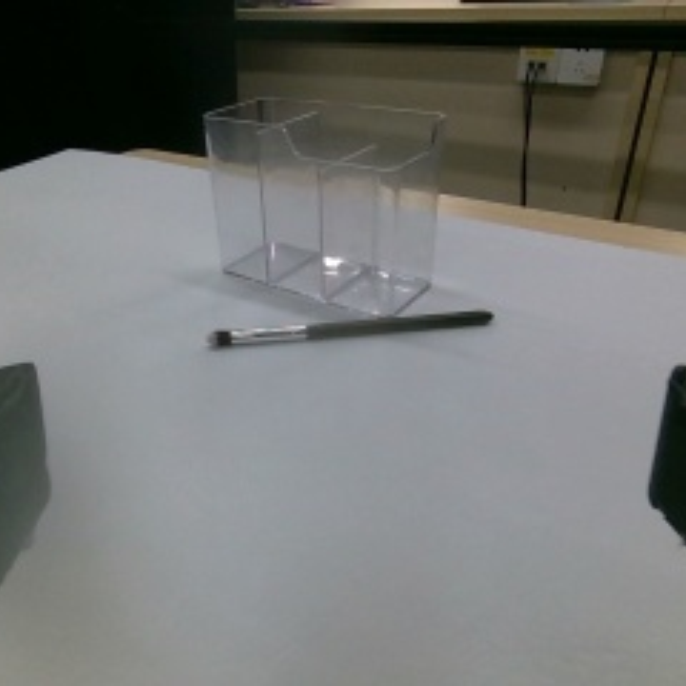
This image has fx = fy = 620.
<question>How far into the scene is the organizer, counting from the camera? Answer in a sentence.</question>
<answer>The camera sees the organizer at a depth of 31.9 centimeters.</answer>
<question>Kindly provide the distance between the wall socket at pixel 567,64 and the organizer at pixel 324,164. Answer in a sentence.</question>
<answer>The direct distance between the wall socket at pixel 567,64 and the organizer at pixel 324,164 works out to 125.3 centimeters.</answer>
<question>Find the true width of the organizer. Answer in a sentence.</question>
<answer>The span of the organizer from edge to edge is 13.2 centimeters.</answer>
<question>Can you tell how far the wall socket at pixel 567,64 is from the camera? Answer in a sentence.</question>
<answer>The wall socket at pixel 567,64 has a depth from the camera of 131.5 centimeters.</answer>
